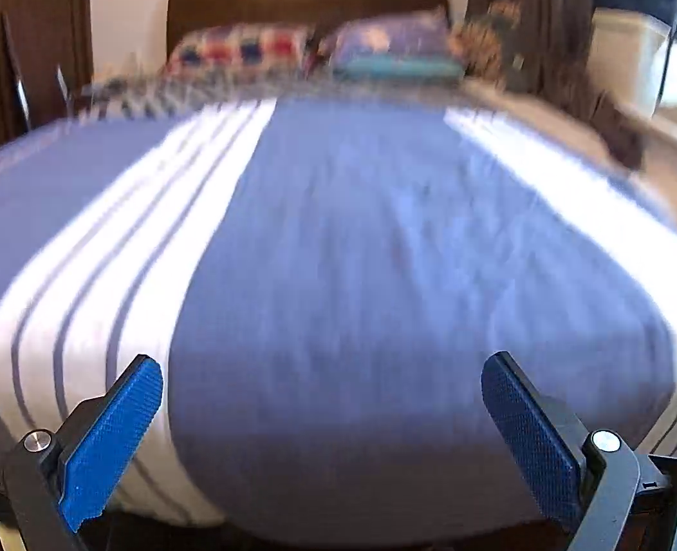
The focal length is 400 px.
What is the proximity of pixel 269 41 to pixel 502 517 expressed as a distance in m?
1.691

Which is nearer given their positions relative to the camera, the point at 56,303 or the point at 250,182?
the point at 56,303

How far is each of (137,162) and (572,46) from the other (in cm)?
146.0

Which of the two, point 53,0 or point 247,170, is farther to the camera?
point 53,0

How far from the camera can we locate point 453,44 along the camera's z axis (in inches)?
59.32

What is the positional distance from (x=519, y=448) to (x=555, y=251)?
13.95 inches

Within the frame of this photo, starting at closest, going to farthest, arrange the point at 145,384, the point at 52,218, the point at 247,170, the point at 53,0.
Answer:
the point at 145,384, the point at 52,218, the point at 247,170, the point at 53,0

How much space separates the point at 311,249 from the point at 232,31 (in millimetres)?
1583

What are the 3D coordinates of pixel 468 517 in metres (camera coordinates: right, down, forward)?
(0.110, 0.203, 0.276)

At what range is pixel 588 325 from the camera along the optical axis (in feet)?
0.932

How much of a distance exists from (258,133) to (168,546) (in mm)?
753

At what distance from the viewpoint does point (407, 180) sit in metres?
0.532

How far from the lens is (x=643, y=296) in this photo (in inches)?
12.04

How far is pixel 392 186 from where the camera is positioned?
498 millimetres

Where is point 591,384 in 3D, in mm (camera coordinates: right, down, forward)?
(201, 89, 260)

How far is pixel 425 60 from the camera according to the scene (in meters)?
1.481

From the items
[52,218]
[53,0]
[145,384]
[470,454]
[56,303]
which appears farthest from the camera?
[53,0]

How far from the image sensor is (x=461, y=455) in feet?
0.822

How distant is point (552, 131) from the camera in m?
0.932

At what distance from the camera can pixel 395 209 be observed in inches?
16.81

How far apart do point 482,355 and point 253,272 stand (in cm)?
18.9

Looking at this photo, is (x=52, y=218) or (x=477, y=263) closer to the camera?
(x=477, y=263)

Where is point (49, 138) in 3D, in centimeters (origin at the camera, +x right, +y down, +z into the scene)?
(-71.4, -32.9, 75.0)
